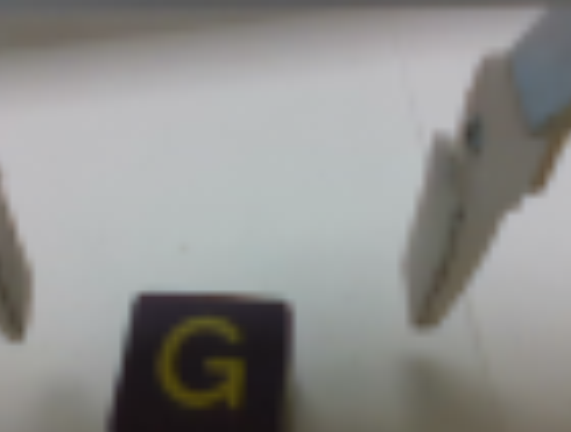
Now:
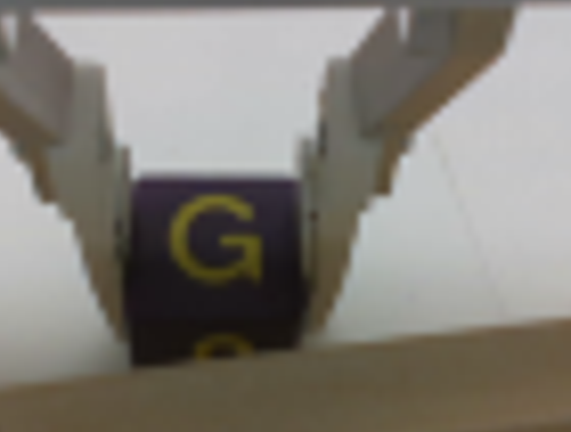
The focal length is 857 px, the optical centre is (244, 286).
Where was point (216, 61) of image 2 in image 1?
[233, 146]
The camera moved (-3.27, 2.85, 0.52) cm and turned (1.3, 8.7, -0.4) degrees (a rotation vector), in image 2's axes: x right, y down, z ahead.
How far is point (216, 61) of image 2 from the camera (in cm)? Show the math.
Match in image 1: (233, 146)
Lens distortion: small
Corrected for the turn = (233, 146) rotated by (-1.3, -8.7, 0.4) degrees = (103, 164)
Shift in x = 103 - 216 = -113 px
Pixels from centre = 103 - 244 = -141 px
Depth = (focal length · move right - pixels from centre · move ahead) / shift = (857 · (-3.27) - (-141) · 0.52) / (-113) = (-2802.39 - (-73.32)) / (-113) = -2729.07 / (-113) = 24.2 cm
